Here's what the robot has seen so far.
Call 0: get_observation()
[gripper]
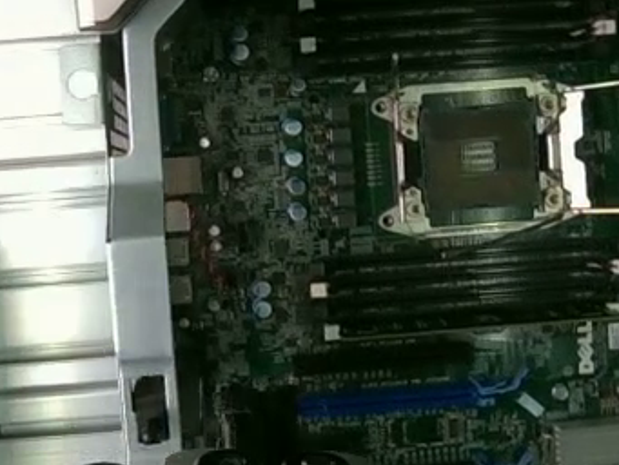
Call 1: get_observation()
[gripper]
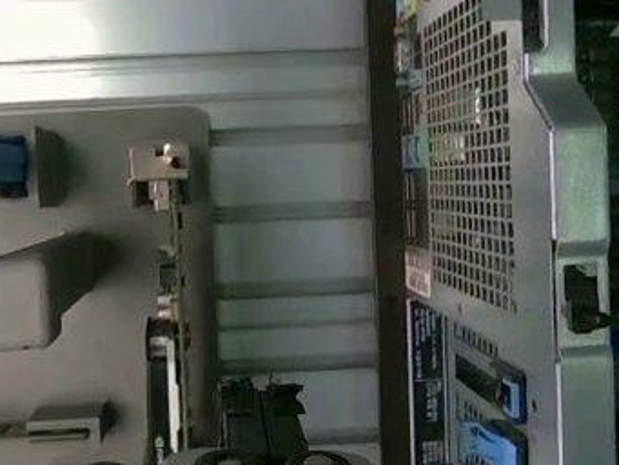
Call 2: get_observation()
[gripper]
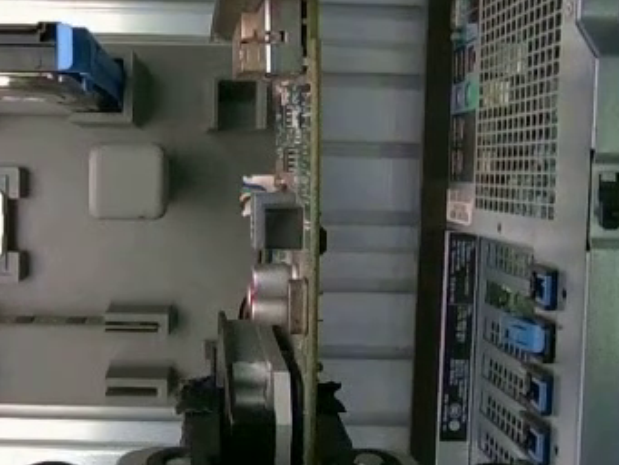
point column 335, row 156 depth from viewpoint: 42 centimetres.
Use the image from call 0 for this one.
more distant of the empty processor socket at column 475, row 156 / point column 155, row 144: The empty processor socket at column 475, row 156.
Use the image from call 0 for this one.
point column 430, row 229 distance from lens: 37 centimetres.
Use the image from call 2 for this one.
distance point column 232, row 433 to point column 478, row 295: 31 centimetres.
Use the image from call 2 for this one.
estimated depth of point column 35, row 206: 40 centimetres.
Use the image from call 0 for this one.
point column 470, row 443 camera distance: 38 centimetres.
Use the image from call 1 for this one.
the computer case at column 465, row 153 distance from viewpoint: 28 centimetres.
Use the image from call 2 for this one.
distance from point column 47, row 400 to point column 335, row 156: 22 centimetres.
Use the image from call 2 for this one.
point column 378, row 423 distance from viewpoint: 44 centimetres.
